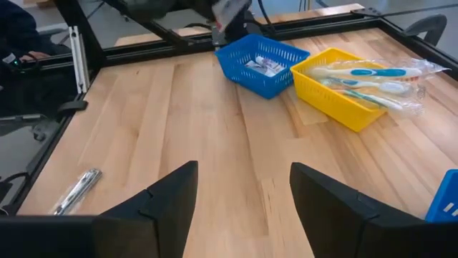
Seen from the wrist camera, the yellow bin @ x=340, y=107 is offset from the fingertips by 0.158 meters to the right.
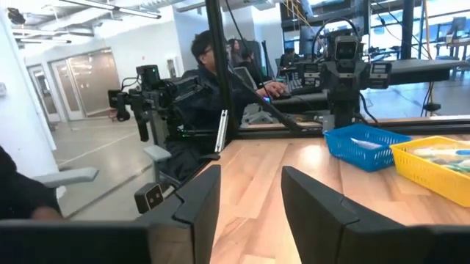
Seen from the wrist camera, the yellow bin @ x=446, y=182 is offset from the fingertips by 0.317 meters to the right.
